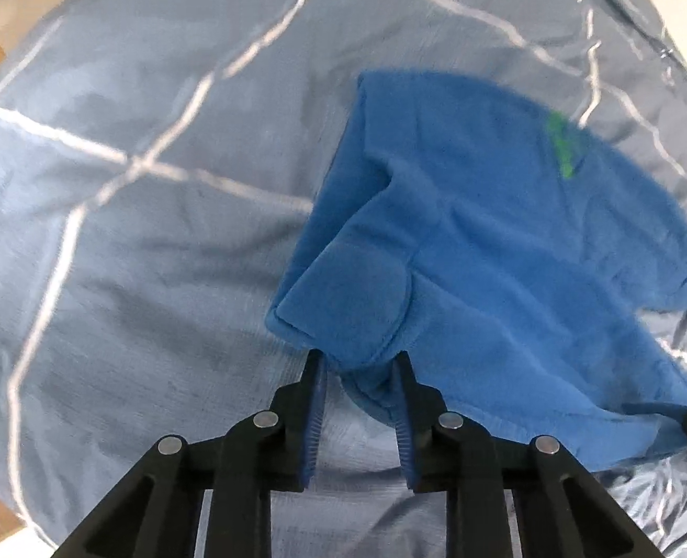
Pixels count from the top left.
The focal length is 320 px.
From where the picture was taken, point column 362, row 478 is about 15.0 centimeters away.
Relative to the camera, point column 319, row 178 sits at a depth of 19.3 centimeters.
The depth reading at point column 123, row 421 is 13.0 centimeters.
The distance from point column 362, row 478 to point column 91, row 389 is 15.8 centimeters.
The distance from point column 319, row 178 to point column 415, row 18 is 20.9 centimeters.
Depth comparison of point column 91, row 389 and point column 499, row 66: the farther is point column 499, row 66.
